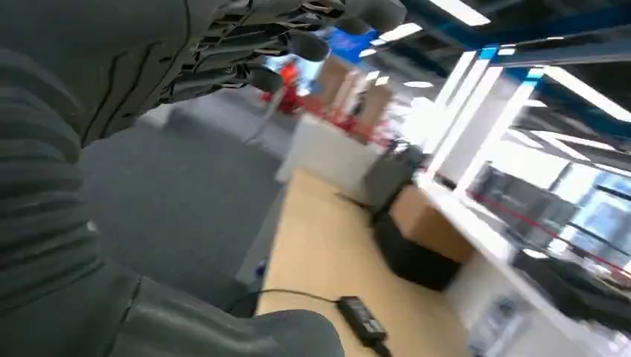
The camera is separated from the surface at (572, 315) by 19 inches.
